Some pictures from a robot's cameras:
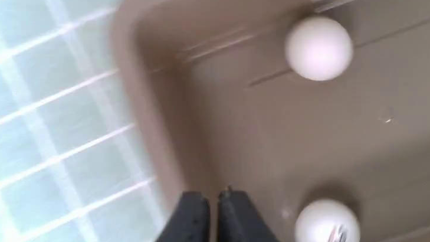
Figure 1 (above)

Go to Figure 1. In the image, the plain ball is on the right.
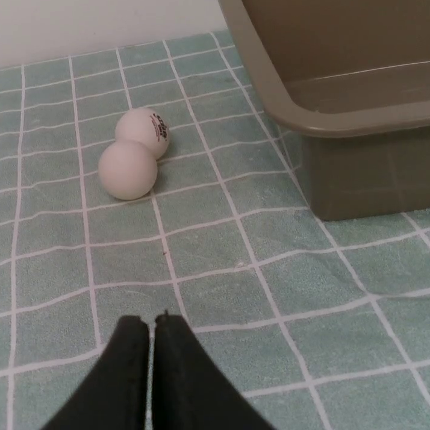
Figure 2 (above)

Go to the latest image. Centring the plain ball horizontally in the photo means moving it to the right.
